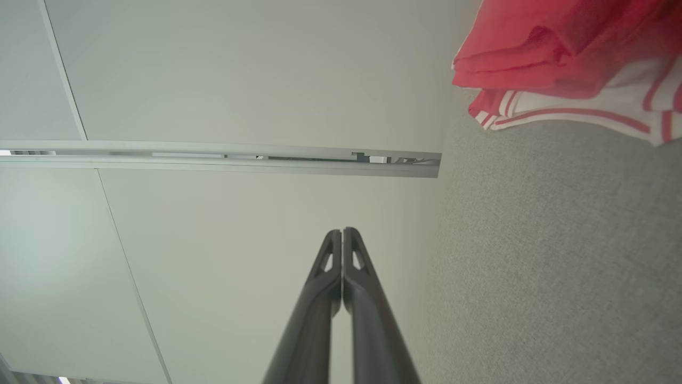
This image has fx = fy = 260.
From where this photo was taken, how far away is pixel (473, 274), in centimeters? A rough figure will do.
28

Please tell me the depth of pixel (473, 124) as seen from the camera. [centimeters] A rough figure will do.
32

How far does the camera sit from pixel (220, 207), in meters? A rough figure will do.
0.81

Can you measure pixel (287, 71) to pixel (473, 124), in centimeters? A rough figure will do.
53

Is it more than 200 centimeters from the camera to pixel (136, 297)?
Nope

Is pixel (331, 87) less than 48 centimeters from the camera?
Nope

